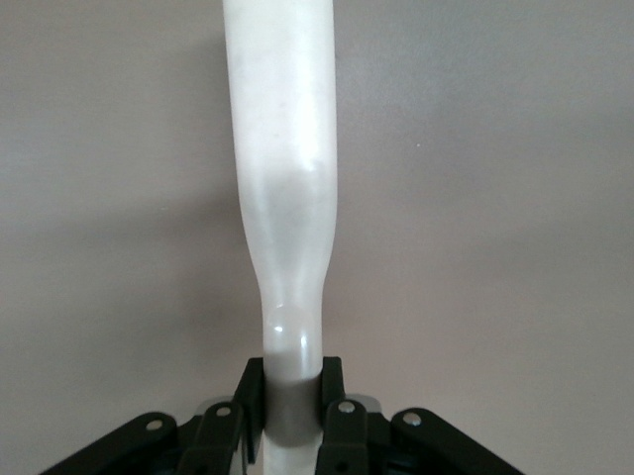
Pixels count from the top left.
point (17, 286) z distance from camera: 30.0 centimeters
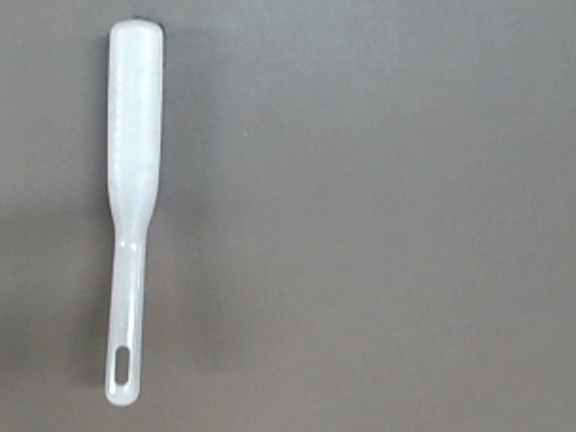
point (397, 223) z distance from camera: 60.8 centimeters
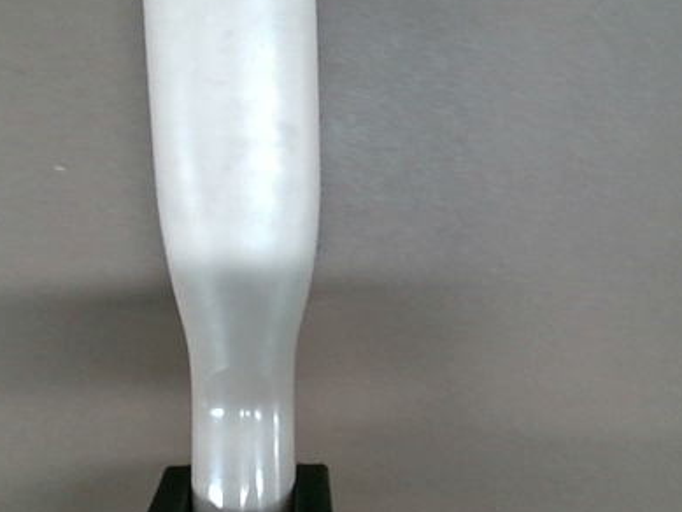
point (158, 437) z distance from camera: 19.9 centimeters
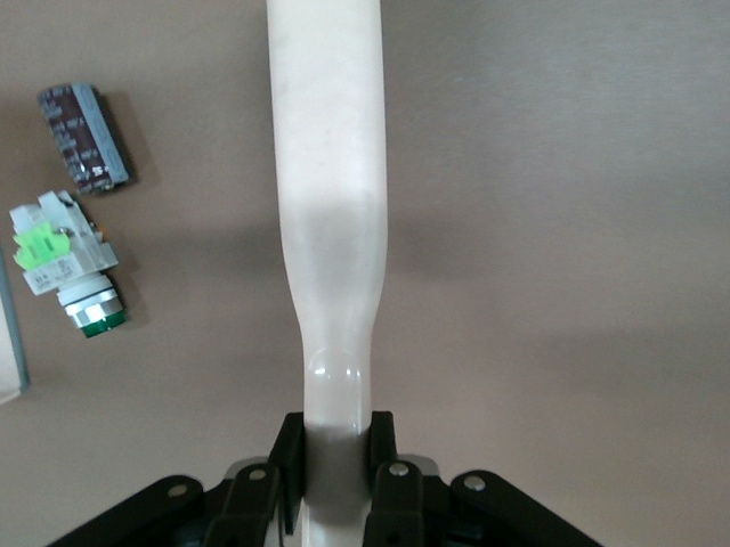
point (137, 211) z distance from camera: 25.0 centimeters
